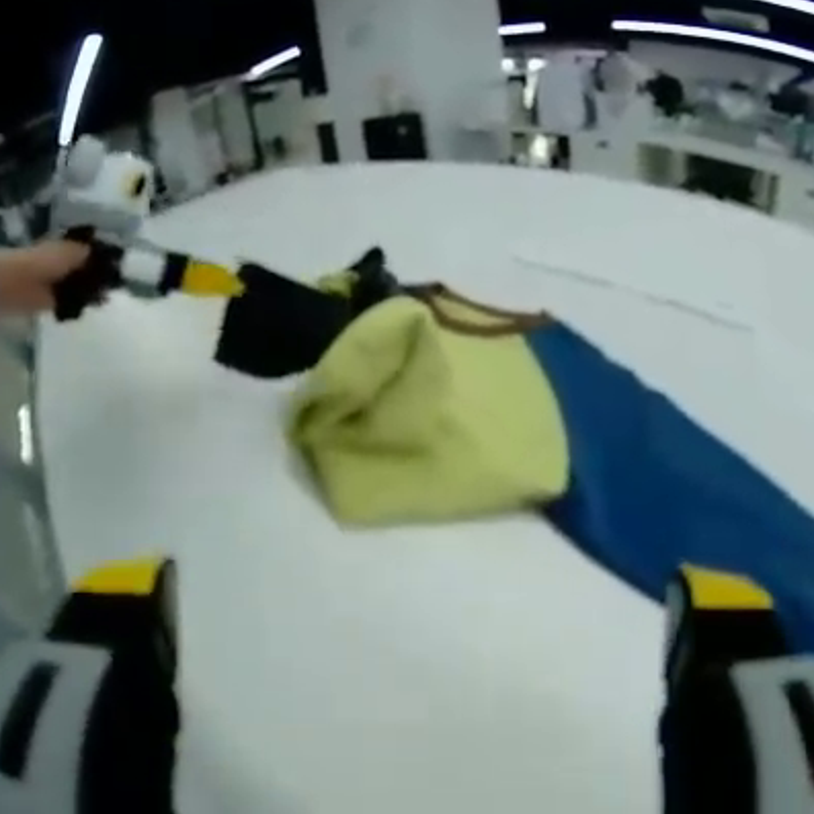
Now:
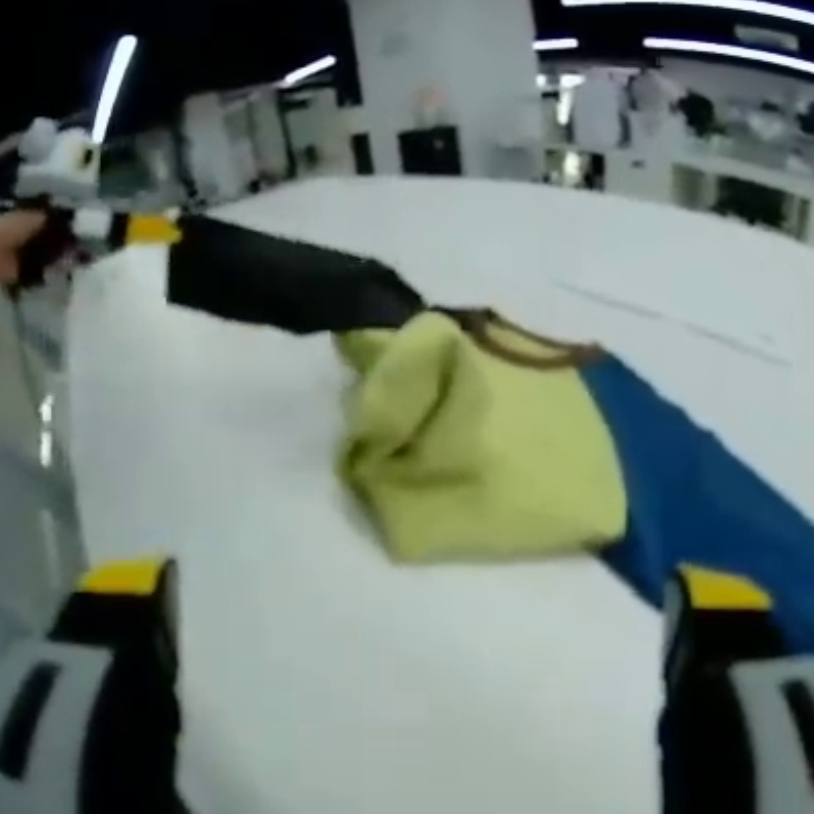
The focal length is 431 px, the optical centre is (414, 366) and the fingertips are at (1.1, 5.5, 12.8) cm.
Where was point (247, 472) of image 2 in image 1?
[204, 444]
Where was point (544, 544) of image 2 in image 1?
[486, 503]
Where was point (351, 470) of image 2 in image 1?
[300, 433]
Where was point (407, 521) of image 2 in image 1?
[351, 484]
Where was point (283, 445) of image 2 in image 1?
[237, 415]
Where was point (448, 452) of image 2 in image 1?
[401, 421]
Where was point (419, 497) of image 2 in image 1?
[365, 461]
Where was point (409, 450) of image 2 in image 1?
[361, 416]
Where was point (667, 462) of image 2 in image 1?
[612, 421]
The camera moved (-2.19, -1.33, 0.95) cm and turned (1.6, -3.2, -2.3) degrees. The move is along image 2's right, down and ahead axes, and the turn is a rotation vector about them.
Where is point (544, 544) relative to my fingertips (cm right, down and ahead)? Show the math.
Match in image 1: (486, 503)
Lens distortion: too large to triangulate
Depth by eye: about 22.4 cm
Right of the camera: about 7.4 cm
Down from the camera: about 10.2 cm
Offset = (right, down, depth) - fingertips = (7.4, 10.2, 22.4) - (1.1, 5.5, 12.8) = (6.3, 4.7, 9.6) cm
Would closing now pinch that exact spot? no
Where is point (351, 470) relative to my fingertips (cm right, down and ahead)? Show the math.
Match in image 1: (300, 433)
Lens distortion: too large to triangulate
Depth by eye: about 28.2 cm
Right of the camera: about -4.2 cm
Down from the camera: about 7.0 cm
Offset = (right, down, depth) - fingertips = (-4.2, 7.0, 28.2) - (1.1, 5.5, 12.8) = (-5.3, 1.5, 15.4) cm
Would closing now pinch that exact spot? no
